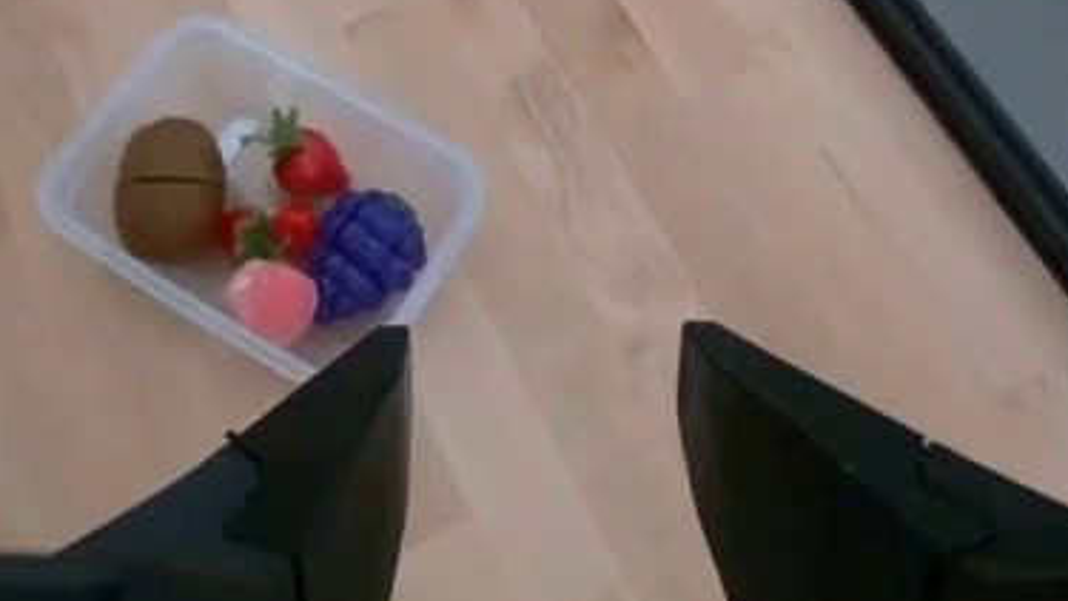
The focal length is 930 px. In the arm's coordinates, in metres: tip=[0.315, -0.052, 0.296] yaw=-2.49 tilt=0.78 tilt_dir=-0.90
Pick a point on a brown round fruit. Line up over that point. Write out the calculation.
Brown round fruit: pixel (169, 183)
Where the gripper would land: (490, 543)
Error right in the picture ≈ -0.138 m
Error up in the picture ≈ 0.143 m
Picture right, in the arm's axes = (cos(yaw), sin(yaw)) = (cos(-2.49), sin(-2.49)) = (-0.795, -0.606)
Picture up, in the arm's axes = (-sin(yaw), cos(yaw)) = (0.606, -0.795)
Move = error right × picture right + error up × picture up = -0.138 × (-0.795, -0.606) + 0.143 × (0.606, -0.795) = (0.196, -0.030) m
Goal = tip + move = (0.315, -0.052) + (0.196, -0.030) = (0.511, -0.082) m
Distance to move = √(0.196² + (-0.030)²) = 0.198 m
Already lined up (within 0.02 m)? 0.198 ≥ 0.02, so no
